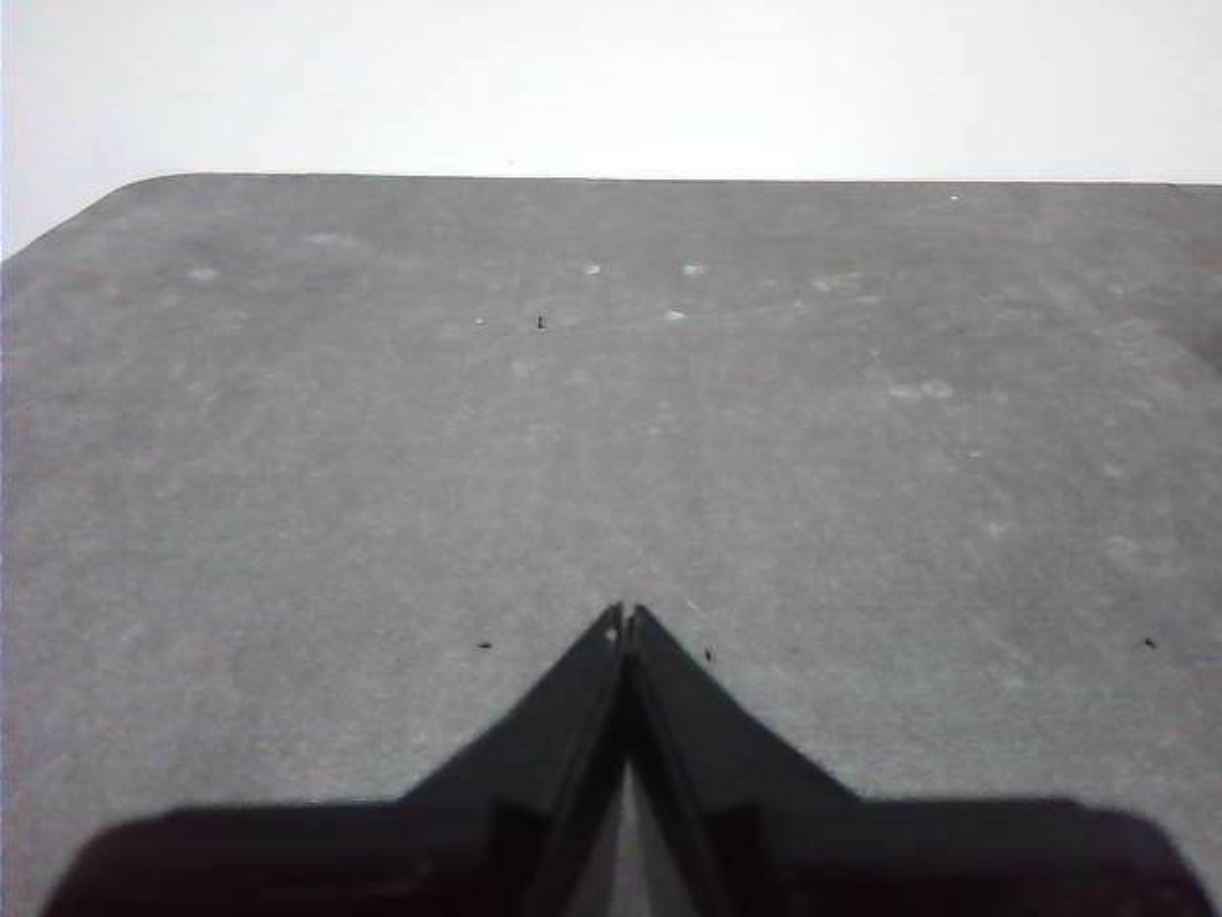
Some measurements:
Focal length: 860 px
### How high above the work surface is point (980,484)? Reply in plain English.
It's 0.000m up.

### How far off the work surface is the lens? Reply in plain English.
The camera is at 0.207m.

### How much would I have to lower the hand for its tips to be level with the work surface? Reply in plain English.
The drop is 0.110m.

